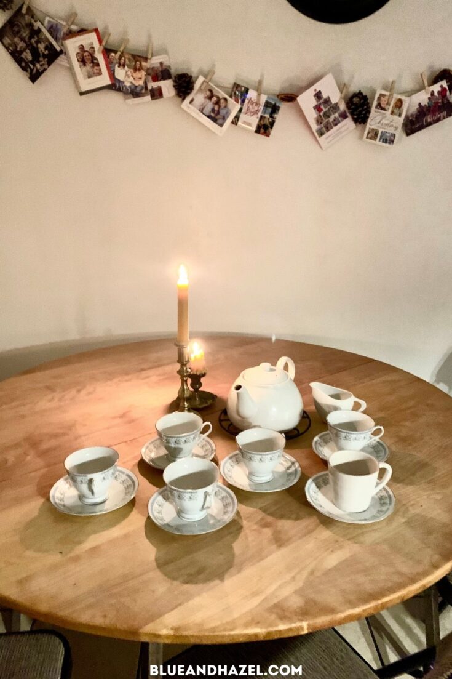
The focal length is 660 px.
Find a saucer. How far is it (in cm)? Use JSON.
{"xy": [332, 511], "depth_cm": 108.4}
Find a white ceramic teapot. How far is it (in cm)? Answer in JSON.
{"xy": [266, 397], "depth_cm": 126.3}
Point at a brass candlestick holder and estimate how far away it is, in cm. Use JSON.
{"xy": [184, 378], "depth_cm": 139.8}
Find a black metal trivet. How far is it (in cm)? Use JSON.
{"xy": [287, 434], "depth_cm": 130.4}
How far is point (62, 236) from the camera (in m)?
1.85
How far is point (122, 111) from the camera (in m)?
1.77
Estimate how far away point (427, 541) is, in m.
1.03
